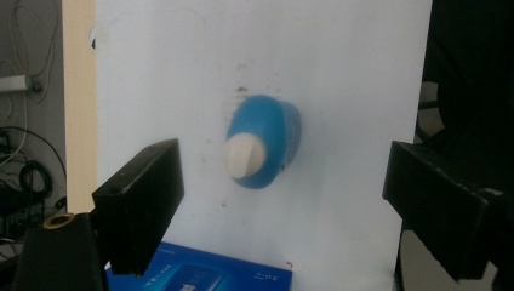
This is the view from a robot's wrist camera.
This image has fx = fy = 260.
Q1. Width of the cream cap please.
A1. 1.2 inches.

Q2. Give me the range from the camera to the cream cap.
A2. 7.6 inches.

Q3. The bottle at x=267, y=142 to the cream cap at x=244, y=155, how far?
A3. 1.1 inches.

